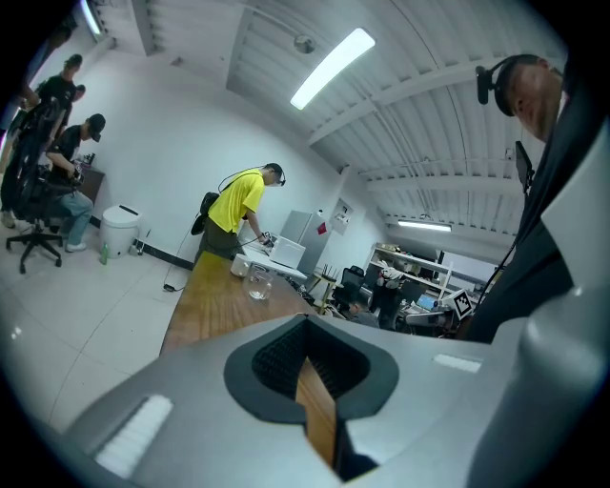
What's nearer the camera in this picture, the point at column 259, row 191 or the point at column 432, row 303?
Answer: The point at column 259, row 191.
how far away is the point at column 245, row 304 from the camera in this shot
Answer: 48 centimeters.
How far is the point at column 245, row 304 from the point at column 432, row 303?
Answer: 279 centimeters.
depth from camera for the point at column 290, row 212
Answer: 235 centimeters.
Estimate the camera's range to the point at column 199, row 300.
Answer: 36 centimeters.
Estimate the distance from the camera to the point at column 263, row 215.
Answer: 214 centimeters.
